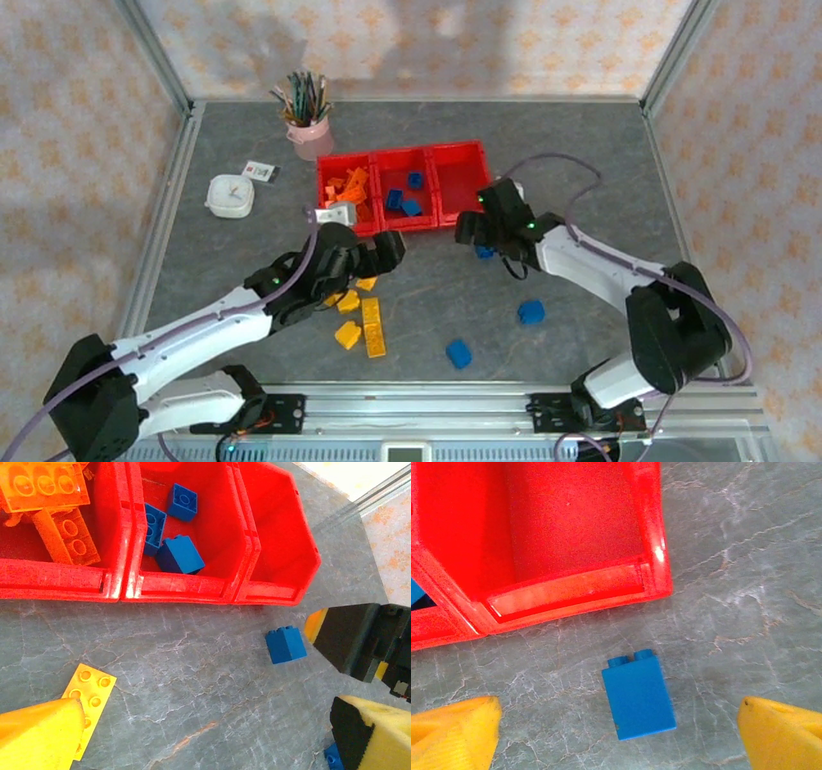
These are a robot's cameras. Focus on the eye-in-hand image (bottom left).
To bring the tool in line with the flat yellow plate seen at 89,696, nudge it left.
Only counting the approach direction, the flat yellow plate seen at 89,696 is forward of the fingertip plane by 0.078 m.
